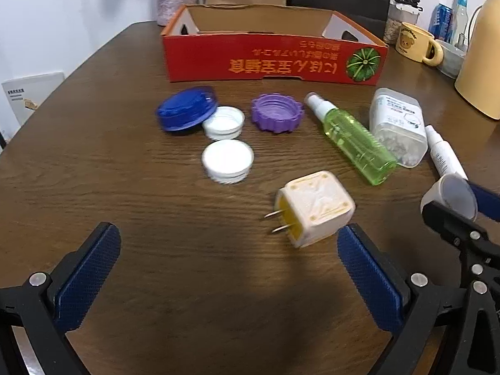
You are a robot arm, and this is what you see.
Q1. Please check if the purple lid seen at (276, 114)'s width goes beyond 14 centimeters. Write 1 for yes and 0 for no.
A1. 0

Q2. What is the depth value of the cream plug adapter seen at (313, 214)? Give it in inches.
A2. 6.1 inches

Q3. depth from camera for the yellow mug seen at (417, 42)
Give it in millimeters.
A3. 450 millimeters

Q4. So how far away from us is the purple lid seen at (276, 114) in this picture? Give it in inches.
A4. 10.5 inches

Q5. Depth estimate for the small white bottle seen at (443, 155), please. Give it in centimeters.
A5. 20.6 centimeters

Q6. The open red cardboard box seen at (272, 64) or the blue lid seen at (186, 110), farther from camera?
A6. The open red cardboard box

